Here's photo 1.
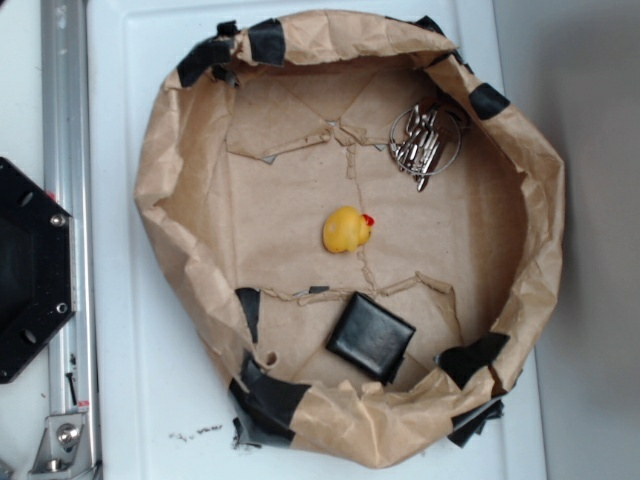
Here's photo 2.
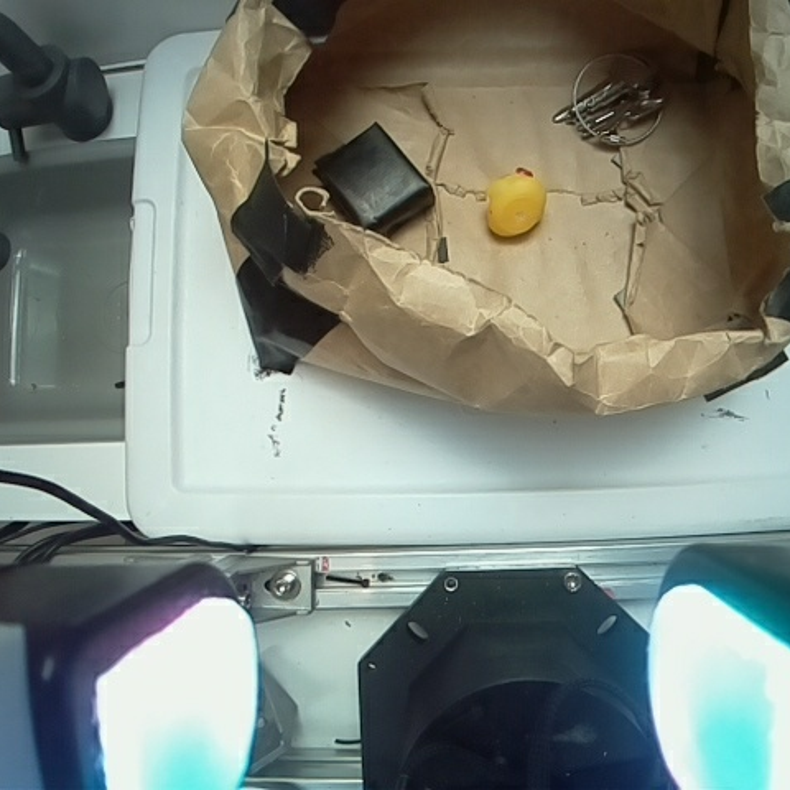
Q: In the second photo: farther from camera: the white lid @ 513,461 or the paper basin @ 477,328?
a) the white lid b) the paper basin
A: a
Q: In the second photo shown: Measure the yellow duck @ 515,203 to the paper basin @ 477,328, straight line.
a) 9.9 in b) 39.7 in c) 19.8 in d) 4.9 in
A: d
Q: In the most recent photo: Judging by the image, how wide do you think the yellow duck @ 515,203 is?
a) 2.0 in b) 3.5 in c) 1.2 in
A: c
